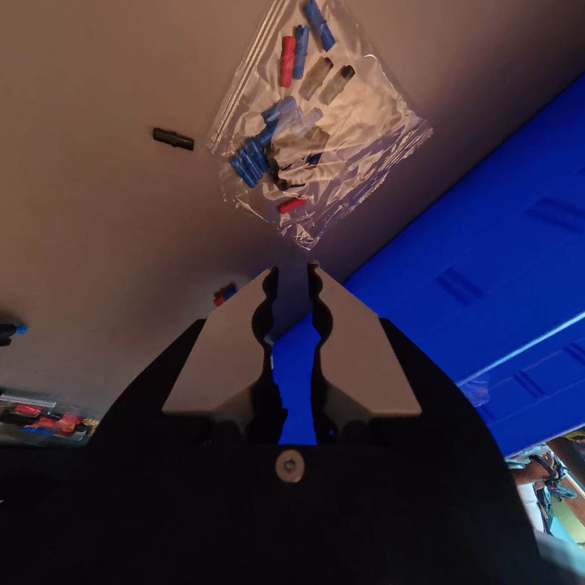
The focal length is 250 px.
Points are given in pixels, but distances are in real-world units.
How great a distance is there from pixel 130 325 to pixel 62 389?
0.09 metres

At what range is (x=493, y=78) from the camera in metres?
0.12

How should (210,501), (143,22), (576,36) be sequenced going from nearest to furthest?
(210,501) < (143,22) < (576,36)

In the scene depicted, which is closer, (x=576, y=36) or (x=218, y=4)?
(x=218, y=4)

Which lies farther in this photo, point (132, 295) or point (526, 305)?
point (132, 295)

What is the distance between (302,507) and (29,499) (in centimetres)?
37.9

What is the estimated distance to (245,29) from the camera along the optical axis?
9.7cm

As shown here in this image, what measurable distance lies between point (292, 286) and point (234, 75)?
119 mm

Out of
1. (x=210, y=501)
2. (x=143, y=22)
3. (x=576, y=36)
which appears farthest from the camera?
(x=576, y=36)

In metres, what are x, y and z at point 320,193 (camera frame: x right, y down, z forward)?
(0.016, -0.057, 0.143)

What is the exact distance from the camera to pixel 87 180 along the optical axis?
0.12m

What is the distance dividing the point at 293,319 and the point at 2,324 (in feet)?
0.58

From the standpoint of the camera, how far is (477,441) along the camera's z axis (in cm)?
5.7

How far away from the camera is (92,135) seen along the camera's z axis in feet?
0.35

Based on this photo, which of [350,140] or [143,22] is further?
[350,140]

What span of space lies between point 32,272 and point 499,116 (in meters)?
0.27

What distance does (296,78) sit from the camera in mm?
109

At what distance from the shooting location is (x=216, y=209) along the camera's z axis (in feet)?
0.45

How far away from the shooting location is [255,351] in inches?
3.15

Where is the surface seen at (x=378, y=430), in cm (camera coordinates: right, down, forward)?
(2.1, 3.4, 6.1)

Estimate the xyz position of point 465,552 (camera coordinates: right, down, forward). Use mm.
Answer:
(27, 41, 39)

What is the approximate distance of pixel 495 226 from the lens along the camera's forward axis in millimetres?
122

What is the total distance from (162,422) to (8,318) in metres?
0.17
